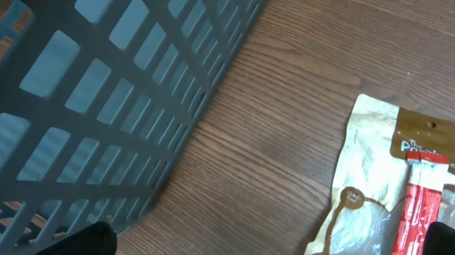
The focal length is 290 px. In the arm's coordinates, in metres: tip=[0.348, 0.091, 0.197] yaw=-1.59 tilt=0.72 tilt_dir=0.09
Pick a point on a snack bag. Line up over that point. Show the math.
Snack bag: at (390, 131)
Spot straight below the gripper: (282, 222)
Gap right in the image ≈ 0.108 m
Gap up in the image ≈ 0.090 m
Image right, in the arm's axes = (cos(yaw), sin(yaw)) = (cos(-1.59), sin(-1.59)) = (-0.019, -1.000)
Image up, in the arm's axes = (-sin(yaw), cos(yaw)) = (1.000, -0.019)
Move = gap right · image right + gap up · image up = 0.108 · (-0.019, -1.000) + 0.090 · (1.000, -0.019) = (0.088, -0.110) m
New position = tip + move = (0.348, 0.091) + (0.088, -0.110) = (0.436, -0.019) m
Length of the move = √(0.088² + (-0.110)²) = 0.141 m
Lined up already (within 0.02 m)? 0.141 ≥ 0.02, so no
